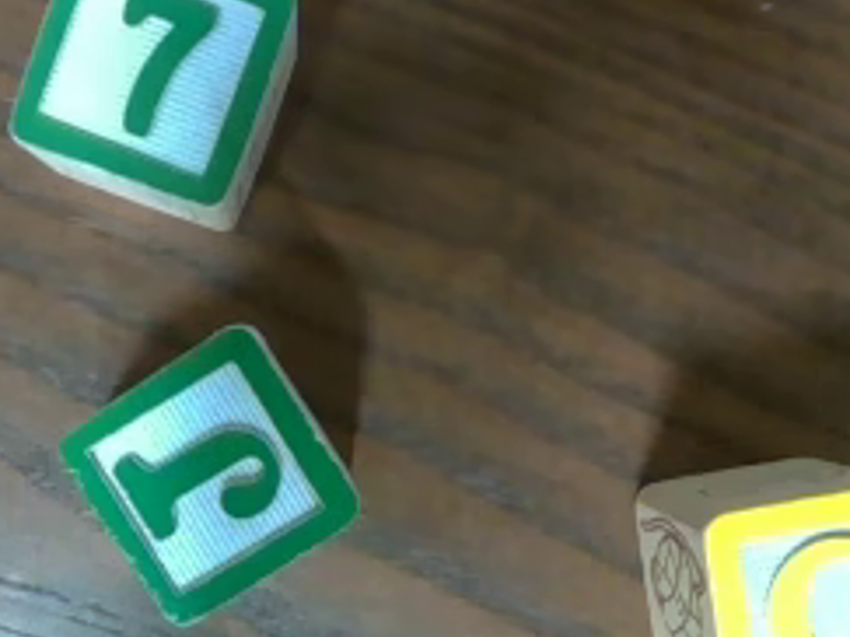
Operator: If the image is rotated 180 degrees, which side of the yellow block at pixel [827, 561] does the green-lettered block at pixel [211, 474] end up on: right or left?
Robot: right
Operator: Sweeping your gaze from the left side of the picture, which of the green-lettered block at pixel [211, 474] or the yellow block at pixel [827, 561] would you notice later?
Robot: the yellow block
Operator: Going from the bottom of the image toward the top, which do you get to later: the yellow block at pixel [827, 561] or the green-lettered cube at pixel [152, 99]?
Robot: the green-lettered cube
